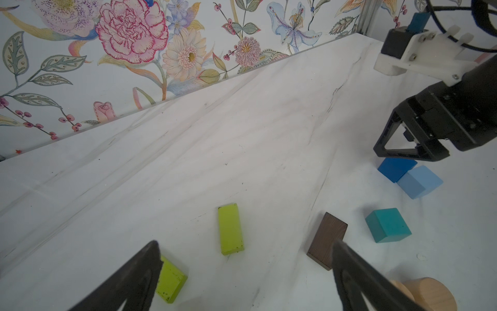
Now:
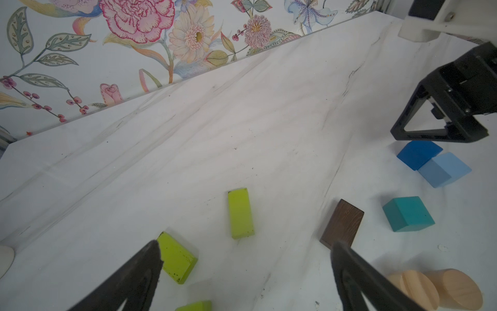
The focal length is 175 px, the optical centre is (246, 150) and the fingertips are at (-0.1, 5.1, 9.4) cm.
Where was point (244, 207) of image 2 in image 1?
[234, 222]
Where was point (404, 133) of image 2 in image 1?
[384, 151]
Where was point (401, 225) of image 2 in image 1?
[381, 236]
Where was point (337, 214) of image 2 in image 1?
[323, 227]
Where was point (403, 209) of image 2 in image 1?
[382, 220]
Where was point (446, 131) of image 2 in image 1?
[416, 151]
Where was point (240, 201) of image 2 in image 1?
[230, 217]
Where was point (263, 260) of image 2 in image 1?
[252, 275]
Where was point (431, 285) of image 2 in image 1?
[409, 294]
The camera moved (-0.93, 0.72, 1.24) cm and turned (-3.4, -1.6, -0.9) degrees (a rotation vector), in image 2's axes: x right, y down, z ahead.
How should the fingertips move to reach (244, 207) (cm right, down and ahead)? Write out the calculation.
Match in image 1: (234, 222)
Lens distortion: small
With the camera's turn undone = (234, 222) rotated by (3.4, 1.6, 0.9) degrees = (238, 210)
Disparity in x = 238 - 244 = -6 px, too small to triangulate
Depth ~ 24.6 cm
Right of the camera ~ -0.2 cm
Down from the camera ~ 7.4 cm
From the fingertips = (right, down, depth) - fingertips = (-0.2, 7.4, 24.6) - (-0.1, 5.1, 9.4) = (-0.1, 2.3, 15.2) cm
Between the fingers? no
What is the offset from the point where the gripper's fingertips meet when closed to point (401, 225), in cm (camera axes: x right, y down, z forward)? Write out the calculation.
Match in image 1: (381, 236)
Lens distortion: small
With the camera's turn undone = (381, 236) rotated by (3.4, 1.6, 0.9) degrees = (384, 227)
Disparity in x = 384 - 401 = -17 px
Pixels from centre = 384 - 246 = 138 px
Depth = (focal length * move right - pixels from centre * move ahead) / disparity = (175 * (-0.93) - 138 * 1.24) / (-17) = (-162.75 - 171.12) / (-17) = -333.87 / (-17) = 19.6 cm
Right of the camera ~ 17.5 cm
Down from the camera ~ 7.8 cm
From the fingertips = (right, down, depth) - fingertips = (17.5, 7.8, 19.6) - (-0.1, 5.1, 9.4) = (17.6, 2.7, 10.2) cm
Between the fingers? no
